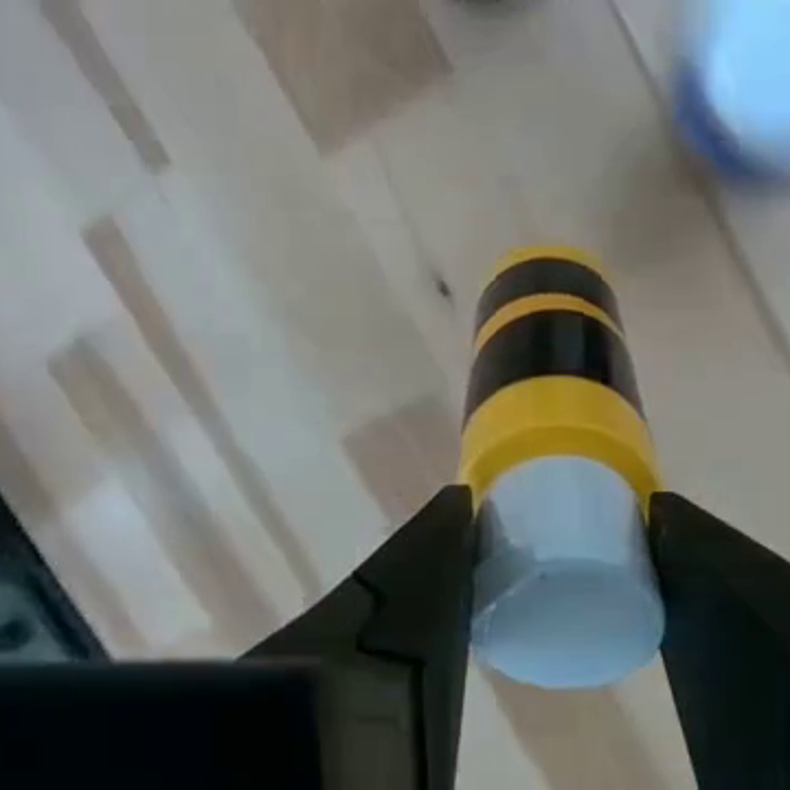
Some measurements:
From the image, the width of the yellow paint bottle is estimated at 0.03 m.
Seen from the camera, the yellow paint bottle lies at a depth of 0.10 m.
